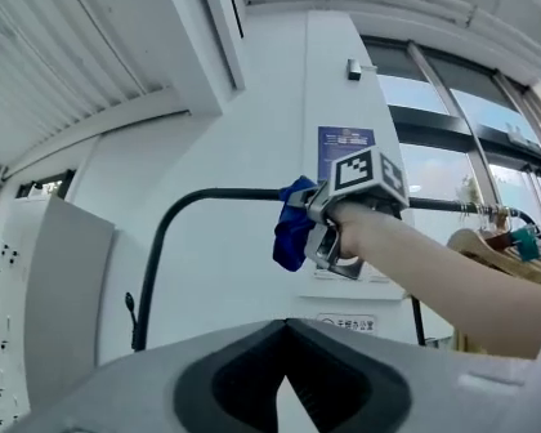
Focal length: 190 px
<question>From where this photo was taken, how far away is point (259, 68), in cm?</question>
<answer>Approx. 132.9 centimetres</answer>
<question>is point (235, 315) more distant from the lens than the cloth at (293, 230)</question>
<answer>Yes</answer>
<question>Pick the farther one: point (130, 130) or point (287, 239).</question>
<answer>Point (130, 130)</answer>
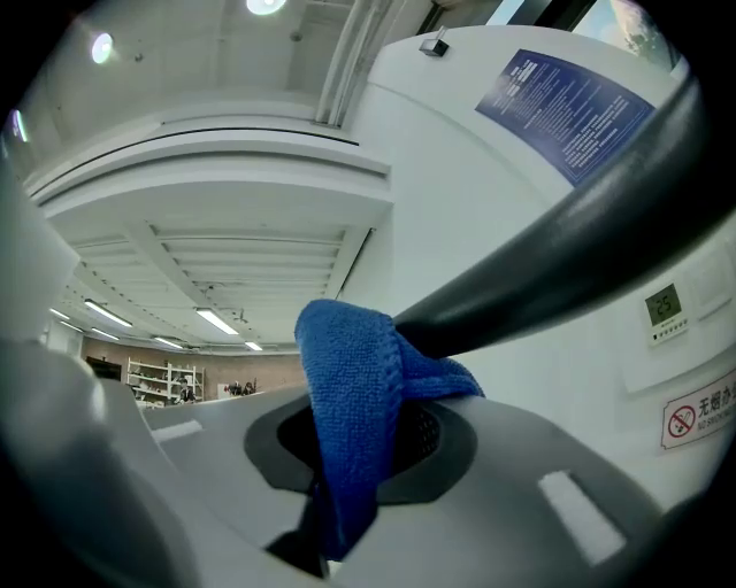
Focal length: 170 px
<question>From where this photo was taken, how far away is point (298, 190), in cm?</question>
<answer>Approx. 78.0 centimetres</answer>
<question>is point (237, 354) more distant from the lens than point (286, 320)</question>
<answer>Yes</answer>
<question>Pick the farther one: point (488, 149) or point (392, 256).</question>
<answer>Point (392, 256)</answer>
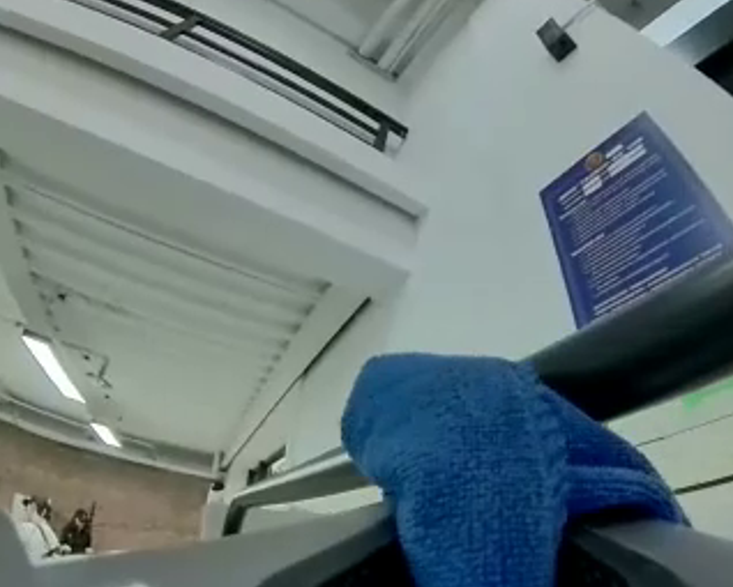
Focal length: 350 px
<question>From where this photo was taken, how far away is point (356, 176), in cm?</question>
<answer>Approx. 131.8 centimetres</answer>
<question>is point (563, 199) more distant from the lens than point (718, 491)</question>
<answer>Yes</answer>
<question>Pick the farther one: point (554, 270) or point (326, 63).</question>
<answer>Point (326, 63)</answer>
